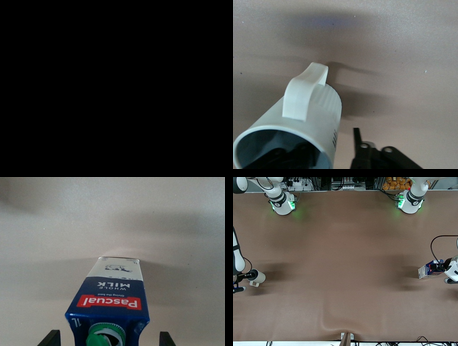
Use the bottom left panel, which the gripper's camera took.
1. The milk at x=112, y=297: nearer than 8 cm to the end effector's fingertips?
yes
